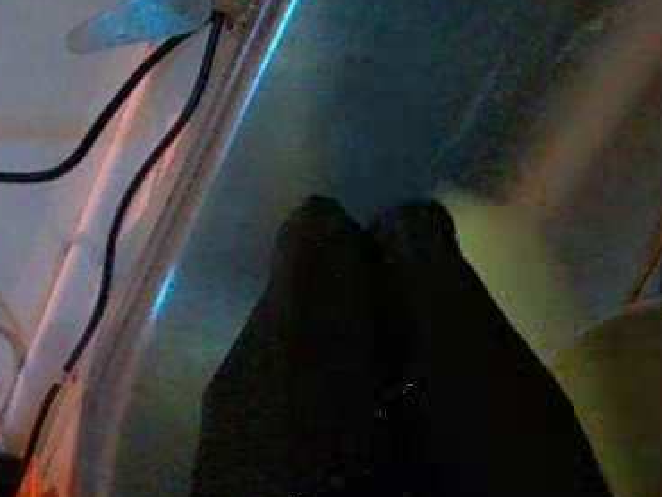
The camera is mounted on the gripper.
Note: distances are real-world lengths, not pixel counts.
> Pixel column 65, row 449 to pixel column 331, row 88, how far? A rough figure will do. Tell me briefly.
Best guess: 11 in.
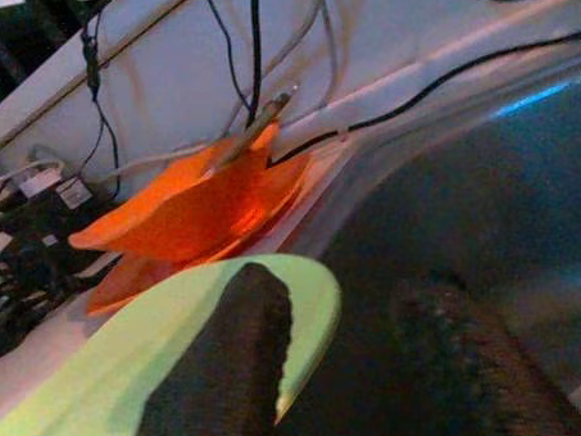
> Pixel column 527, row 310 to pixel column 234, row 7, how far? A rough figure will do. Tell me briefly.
Best guess: 15 in.
